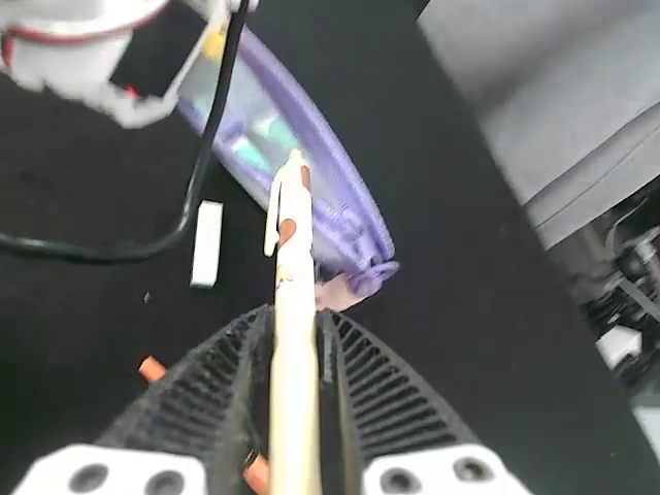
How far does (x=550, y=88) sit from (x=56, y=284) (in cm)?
49.7

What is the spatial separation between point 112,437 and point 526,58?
0.528 metres

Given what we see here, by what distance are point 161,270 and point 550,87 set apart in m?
0.433

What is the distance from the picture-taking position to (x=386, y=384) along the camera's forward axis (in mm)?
99

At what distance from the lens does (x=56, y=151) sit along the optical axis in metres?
0.330

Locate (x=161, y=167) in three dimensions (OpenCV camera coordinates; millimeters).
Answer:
(-124, -58, 355)

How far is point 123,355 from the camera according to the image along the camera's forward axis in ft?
1.040

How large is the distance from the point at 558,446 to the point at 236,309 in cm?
32.1

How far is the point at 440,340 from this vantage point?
0.410 meters

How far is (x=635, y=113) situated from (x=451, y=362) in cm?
30.4

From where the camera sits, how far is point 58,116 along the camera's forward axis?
0.336m

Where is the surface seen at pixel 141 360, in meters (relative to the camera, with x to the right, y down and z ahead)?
(-0.125, 0.080, 0.321)

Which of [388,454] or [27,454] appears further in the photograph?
[27,454]

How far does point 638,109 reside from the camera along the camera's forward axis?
451 millimetres

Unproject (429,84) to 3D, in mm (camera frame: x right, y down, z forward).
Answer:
(105, -161, 472)

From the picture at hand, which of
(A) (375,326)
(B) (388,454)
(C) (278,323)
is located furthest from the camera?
(A) (375,326)

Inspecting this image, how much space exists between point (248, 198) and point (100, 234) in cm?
11.0

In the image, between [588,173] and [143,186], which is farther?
[588,173]

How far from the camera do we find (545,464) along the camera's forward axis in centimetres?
41.9

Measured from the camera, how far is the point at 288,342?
0.406ft

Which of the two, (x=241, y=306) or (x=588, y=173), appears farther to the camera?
(x=588, y=173)

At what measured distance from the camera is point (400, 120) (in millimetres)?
449

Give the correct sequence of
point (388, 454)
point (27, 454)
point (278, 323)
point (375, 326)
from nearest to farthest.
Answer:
point (388, 454) < point (278, 323) < point (27, 454) < point (375, 326)
